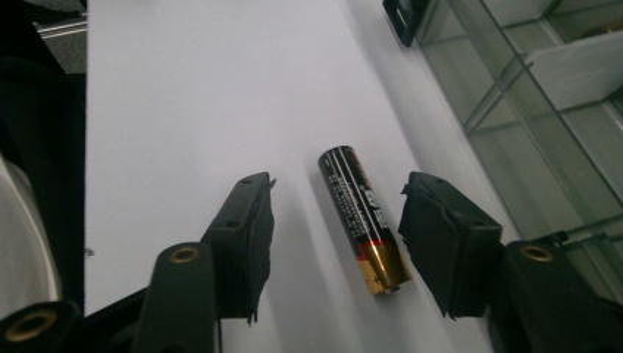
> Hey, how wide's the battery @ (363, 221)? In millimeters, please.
I'd say 13 mm.
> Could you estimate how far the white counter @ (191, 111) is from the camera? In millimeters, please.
I'd estimate 134 mm.
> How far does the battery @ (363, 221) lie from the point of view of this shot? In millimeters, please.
I'd estimate 100 mm.
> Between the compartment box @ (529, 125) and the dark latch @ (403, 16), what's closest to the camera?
Closer: the compartment box
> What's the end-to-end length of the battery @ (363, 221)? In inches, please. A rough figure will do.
Best guess, 2 in.
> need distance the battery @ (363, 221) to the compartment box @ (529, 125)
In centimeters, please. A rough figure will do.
Around 5 cm.
